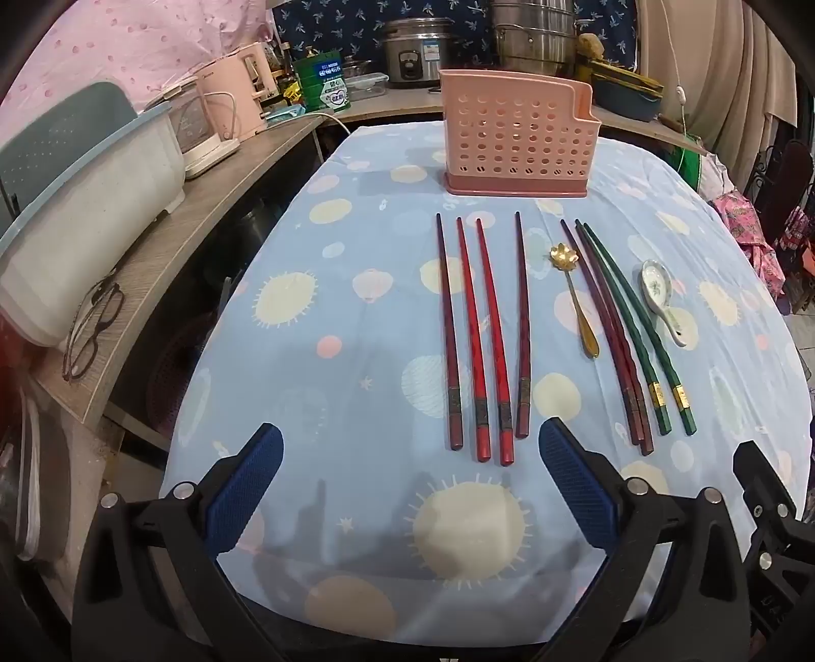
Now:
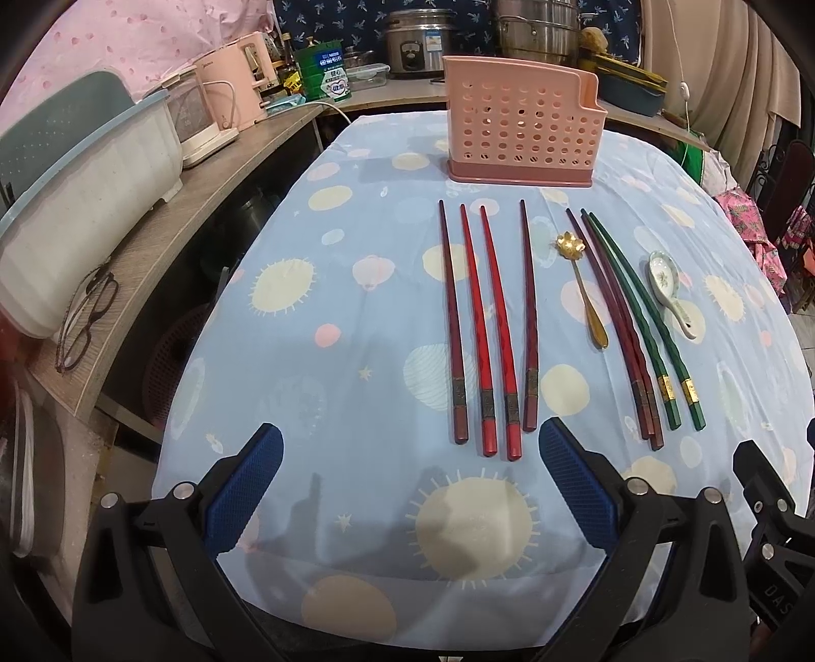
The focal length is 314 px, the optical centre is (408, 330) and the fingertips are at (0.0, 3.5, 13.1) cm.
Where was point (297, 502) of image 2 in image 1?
[303, 507]
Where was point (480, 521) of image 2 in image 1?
[475, 524]
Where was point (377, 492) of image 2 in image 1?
[376, 495]
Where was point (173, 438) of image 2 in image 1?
[181, 446]
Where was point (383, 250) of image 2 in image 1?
[382, 264]
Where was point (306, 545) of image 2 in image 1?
[312, 548]
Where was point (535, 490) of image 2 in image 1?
[527, 494]
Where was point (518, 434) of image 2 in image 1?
[511, 441]
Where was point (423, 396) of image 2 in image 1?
[420, 404]
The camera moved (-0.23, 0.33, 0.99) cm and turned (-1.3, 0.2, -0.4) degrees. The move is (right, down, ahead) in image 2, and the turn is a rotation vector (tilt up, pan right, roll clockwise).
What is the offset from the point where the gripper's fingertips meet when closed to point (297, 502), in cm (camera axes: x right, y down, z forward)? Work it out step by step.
Match in image 1: (303, 507)
Lens distortion: too large to triangulate
Estimated depth ≈ 15.3 cm
Right of the camera ≈ -6.4 cm
Down from the camera ≈ 9.9 cm
Offset = (right, down, depth) - fingertips = (-6.4, 9.9, 15.3) - (0.0, 3.5, 13.1) = (-6.4, 6.4, 2.2) cm
If I closed now, would that point be between the fingertips? no
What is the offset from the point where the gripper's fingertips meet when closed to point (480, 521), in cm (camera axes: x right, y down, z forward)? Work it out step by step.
Match in image 1: (475, 524)
Lens distortion: too large to triangulate
Estimated depth ≈ 13.9 cm
Right of the camera ≈ 3.7 cm
Down from the camera ≈ 10.0 cm
Offset = (right, down, depth) - fingertips = (3.7, 10.0, 13.9) - (0.0, 3.5, 13.1) = (3.7, 6.5, 0.8) cm
If I closed now, would that point be between the fingertips? no
